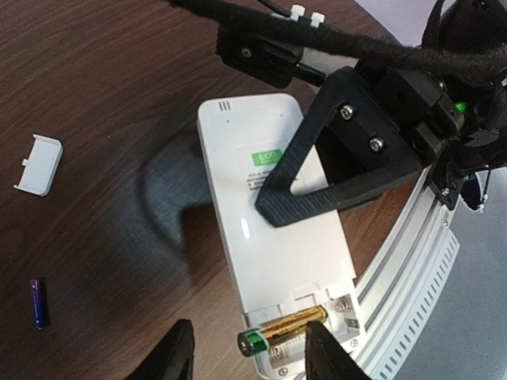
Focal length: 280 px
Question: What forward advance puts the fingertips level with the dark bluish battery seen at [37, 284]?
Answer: 0.071 metres

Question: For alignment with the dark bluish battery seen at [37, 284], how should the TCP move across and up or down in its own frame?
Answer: left by 0.182 metres, then down by 0.066 metres

